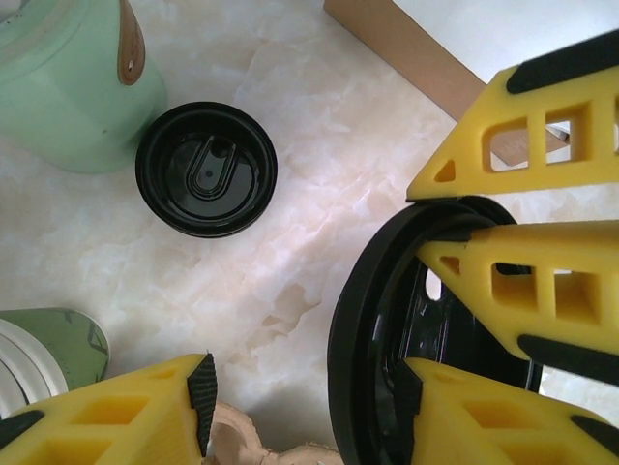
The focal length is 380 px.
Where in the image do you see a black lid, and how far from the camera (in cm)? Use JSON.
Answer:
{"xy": [363, 329], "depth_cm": 8.5}

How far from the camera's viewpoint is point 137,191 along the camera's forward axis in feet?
0.897

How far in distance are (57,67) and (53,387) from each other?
133 mm

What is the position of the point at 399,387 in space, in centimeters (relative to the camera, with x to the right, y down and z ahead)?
(2.3, 3.6, 9.1)

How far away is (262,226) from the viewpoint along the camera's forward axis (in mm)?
285

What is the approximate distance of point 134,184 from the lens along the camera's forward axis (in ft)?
0.897

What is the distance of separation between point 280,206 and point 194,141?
0.076 m

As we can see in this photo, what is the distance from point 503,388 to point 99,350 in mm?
232

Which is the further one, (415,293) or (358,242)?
(358,242)

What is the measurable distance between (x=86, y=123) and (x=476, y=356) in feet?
0.697

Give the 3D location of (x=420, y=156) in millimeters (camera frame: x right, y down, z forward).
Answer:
(95, -64, 307)

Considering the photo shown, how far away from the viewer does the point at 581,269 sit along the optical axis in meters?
0.073

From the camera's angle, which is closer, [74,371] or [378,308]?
[378,308]

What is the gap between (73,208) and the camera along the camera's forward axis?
0.266 metres

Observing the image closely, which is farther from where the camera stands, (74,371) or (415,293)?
(74,371)

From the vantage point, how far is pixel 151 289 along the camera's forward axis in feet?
0.888

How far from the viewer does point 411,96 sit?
30.9 centimetres

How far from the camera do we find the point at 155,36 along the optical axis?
282 mm
